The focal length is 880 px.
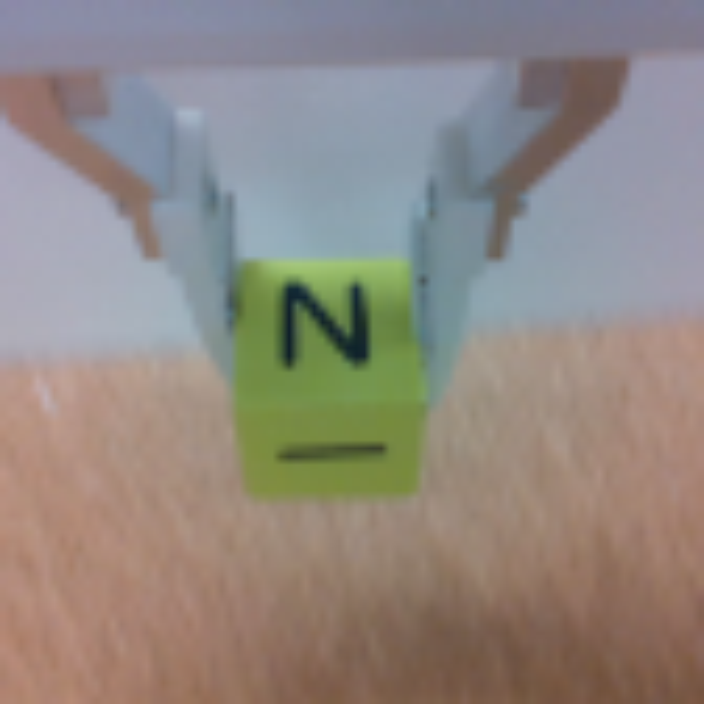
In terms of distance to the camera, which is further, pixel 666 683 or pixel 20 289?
pixel 20 289

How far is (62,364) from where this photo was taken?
0.194m

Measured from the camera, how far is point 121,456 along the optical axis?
181mm

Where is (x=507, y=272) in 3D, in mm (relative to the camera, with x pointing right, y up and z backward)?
(34, 19, -206)

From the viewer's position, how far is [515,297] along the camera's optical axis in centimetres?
20.4

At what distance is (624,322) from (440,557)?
71 mm

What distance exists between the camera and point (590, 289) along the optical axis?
205 millimetres

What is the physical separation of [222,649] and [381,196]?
110mm

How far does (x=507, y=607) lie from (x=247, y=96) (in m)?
0.131

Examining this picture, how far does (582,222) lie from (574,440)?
0.056 m

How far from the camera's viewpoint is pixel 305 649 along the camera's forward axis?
15.9cm

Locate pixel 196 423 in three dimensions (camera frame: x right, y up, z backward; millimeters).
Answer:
(-34, -15, -185)

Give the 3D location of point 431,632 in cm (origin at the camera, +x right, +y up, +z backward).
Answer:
(1.3, -5.1, -16.1)

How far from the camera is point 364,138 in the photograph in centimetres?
21.3

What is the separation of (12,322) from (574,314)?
0.127 metres

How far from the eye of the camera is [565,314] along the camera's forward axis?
202mm

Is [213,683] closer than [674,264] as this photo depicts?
Yes

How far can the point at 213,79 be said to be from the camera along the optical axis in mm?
211

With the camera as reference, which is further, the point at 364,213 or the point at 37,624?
the point at 364,213

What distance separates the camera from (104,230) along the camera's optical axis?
204 mm
